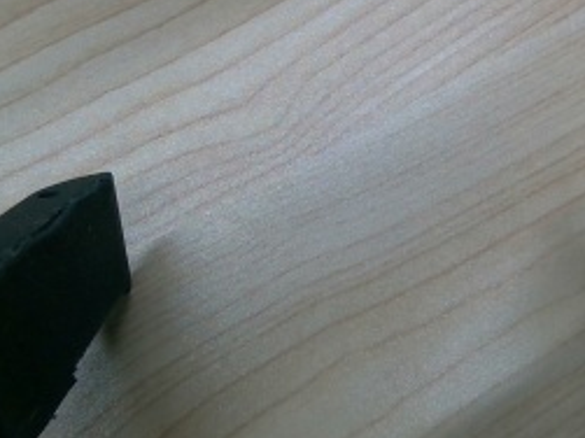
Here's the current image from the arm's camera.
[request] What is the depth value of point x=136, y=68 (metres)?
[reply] 0.119 m
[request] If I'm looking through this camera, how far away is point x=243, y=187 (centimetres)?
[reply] 10.6 cm
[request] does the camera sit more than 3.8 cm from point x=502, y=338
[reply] Yes
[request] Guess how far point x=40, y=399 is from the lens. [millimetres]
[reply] 67 mm
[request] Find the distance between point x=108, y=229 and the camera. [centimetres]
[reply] 8.3 cm
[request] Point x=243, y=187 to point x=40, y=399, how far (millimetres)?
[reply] 54 mm
